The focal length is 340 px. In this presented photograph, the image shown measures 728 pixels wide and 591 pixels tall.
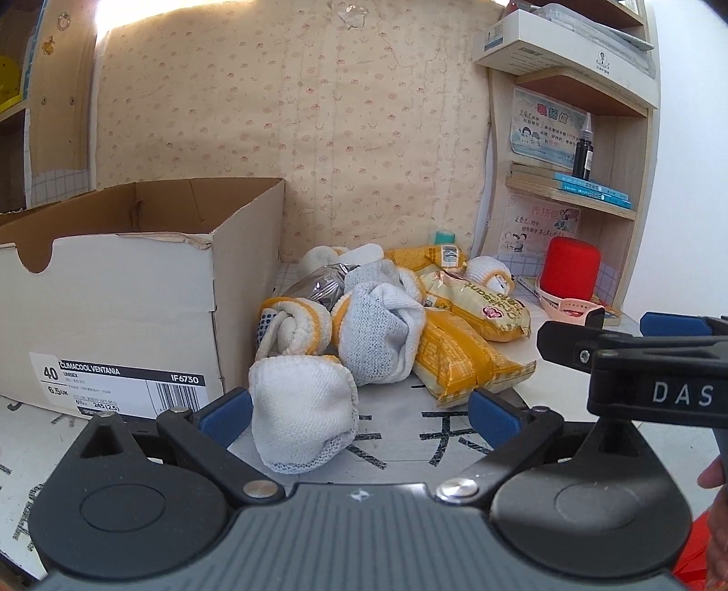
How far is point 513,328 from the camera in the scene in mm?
268

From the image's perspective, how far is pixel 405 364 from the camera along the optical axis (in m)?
0.22

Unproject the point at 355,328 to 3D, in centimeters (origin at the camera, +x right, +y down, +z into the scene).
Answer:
(-0.3, 1.3, 21.6)

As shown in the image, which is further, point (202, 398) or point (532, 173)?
point (532, 173)

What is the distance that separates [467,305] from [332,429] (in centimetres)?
19.2

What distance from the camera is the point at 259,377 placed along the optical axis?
0.17 meters

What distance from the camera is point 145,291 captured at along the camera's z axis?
0.422 feet

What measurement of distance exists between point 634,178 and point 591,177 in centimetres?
9.2

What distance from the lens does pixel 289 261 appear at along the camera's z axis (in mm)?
457

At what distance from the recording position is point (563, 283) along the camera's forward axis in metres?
0.36

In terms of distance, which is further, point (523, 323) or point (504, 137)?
point (504, 137)

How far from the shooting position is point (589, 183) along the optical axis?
0.31m

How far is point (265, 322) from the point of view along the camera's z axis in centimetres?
23.3

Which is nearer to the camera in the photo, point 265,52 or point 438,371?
point 438,371

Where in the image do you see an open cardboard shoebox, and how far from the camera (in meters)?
[137,291], 0.128 meters

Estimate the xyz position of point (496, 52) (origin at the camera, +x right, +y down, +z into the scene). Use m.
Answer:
(0.148, -0.275, 0.264)

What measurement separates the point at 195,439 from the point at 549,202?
503mm

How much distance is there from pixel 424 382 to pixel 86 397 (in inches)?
8.87
